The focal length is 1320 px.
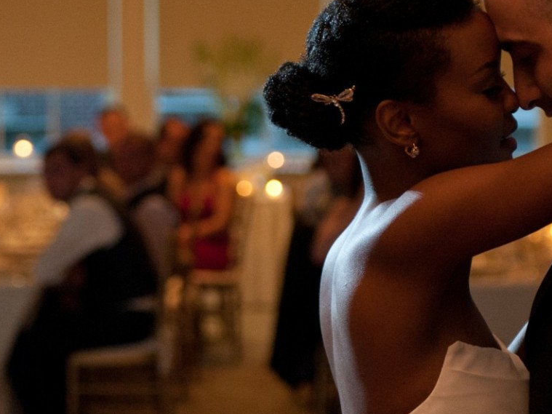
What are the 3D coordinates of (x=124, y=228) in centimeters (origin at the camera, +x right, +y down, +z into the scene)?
(-62, 9, 539)

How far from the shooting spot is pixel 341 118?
1.44 m

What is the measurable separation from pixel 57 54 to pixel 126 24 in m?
0.69

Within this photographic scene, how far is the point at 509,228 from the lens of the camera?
1292 millimetres

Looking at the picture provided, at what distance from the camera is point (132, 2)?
12.2 m

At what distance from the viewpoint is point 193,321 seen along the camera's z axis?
7.39m

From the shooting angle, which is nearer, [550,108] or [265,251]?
[550,108]

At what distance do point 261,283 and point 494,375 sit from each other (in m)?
8.57

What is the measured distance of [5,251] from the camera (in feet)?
21.2

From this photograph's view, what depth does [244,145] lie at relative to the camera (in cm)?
1287

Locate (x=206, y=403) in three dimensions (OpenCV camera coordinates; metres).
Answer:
(-0.34, 0.96, 6.45)

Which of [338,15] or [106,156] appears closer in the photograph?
[338,15]

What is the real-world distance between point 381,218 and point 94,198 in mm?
3988

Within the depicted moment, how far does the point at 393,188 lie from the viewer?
4.78 feet

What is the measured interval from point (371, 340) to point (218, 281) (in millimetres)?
6316

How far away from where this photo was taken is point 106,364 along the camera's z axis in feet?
19.2

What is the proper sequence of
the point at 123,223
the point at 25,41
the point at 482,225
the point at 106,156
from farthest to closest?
the point at 25,41 > the point at 106,156 > the point at 123,223 > the point at 482,225

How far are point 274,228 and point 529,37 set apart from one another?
8.44 metres

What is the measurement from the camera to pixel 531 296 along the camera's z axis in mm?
4839

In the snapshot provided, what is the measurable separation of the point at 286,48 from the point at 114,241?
713 centimetres

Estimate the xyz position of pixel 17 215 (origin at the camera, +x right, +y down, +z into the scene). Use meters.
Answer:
(-1.58, 0.05, 7.99)

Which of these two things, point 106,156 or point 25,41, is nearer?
point 106,156

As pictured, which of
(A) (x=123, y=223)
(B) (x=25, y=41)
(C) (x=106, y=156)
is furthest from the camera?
(B) (x=25, y=41)
